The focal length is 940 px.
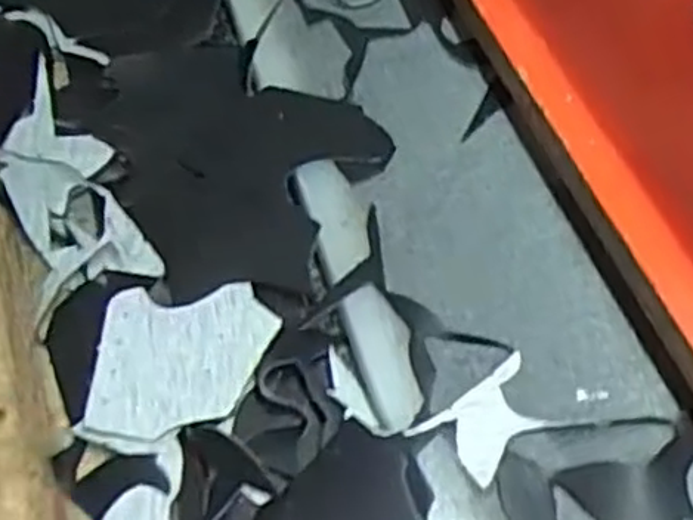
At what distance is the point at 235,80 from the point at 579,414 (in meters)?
0.341

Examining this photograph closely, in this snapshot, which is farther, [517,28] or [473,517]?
[517,28]

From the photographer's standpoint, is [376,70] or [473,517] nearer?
[473,517]

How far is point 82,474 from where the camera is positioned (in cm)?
52.3

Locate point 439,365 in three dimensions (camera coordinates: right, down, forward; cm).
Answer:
(5.5, 6.2, 55.2)

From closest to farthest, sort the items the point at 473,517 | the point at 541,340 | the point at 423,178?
the point at 473,517
the point at 541,340
the point at 423,178

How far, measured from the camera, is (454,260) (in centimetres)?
58.5

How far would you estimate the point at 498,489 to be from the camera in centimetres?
50.7

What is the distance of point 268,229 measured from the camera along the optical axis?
625 mm

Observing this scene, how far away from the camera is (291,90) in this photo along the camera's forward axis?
2.170ft

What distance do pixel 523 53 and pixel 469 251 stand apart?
0.137 meters

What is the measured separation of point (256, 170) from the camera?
2.060 feet

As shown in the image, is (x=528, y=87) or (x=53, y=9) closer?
(x=528, y=87)

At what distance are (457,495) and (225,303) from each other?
189 millimetres

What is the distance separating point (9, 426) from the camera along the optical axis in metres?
0.497

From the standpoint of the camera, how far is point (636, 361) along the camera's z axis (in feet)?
1.815

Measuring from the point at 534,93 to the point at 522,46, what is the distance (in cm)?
3.2

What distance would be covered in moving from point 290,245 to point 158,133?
13.7 cm

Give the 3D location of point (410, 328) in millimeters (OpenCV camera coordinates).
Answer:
(38, 41, 563)

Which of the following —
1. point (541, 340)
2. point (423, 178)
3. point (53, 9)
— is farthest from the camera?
point (53, 9)

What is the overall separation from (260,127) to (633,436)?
1.032ft

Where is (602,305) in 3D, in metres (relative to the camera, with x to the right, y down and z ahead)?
(0.154, 0.027, 0.568)

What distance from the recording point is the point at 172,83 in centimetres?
69.2
